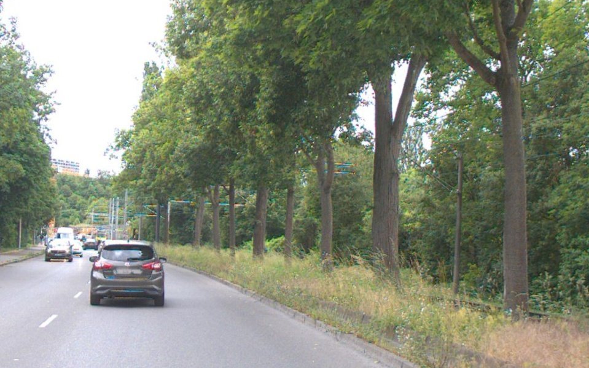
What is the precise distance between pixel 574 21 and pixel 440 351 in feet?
128

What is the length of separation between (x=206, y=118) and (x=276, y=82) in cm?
405

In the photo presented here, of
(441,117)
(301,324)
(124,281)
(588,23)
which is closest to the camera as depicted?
(301,324)

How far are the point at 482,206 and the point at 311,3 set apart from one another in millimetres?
38991

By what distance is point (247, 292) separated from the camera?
30.2 m

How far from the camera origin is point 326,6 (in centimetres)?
1481

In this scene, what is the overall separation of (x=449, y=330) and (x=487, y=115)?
142 feet

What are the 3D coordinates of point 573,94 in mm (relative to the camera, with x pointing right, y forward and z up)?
(13136, 48351, 3998)

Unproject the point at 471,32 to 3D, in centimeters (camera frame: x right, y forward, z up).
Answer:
(328, 1898, 267)

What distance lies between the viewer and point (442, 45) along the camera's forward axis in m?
20.0

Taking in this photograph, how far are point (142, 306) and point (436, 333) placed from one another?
1156cm

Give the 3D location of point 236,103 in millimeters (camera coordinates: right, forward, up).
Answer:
(-1400, 23943, 1843)

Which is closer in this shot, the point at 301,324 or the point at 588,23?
the point at 301,324

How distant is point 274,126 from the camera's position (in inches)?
907

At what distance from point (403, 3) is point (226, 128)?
36.8ft

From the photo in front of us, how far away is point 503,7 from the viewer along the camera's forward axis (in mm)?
17521

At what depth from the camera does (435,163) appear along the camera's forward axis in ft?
191

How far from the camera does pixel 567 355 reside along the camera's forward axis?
29.4ft

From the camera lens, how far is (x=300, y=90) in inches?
931

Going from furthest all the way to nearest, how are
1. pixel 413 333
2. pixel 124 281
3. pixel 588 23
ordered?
1. pixel 588 23
2. pixel 124 281
3. pixel 413 333

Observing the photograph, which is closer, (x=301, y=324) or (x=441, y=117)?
(x=301, y=324)

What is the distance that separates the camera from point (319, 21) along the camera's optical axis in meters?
15.0
